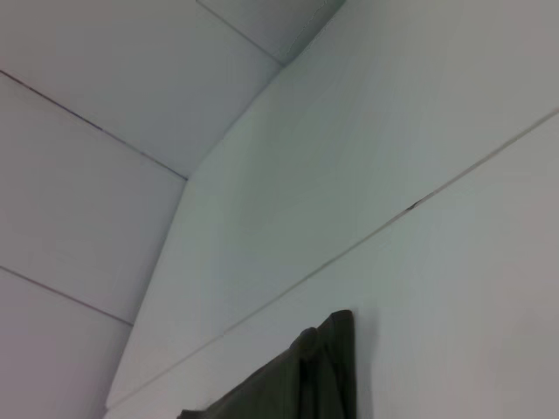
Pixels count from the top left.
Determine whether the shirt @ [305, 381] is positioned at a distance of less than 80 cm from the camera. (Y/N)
Y
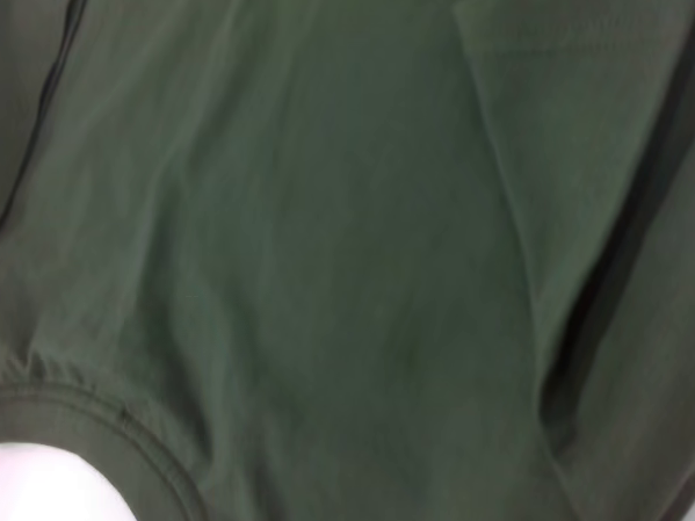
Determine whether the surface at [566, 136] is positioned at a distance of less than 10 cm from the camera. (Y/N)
N
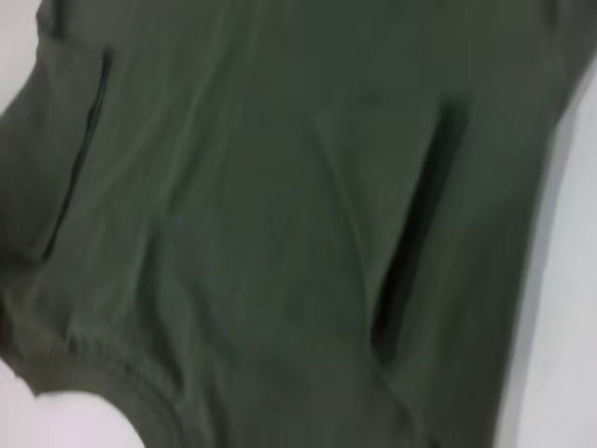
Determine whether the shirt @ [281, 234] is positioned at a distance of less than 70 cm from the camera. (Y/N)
Y
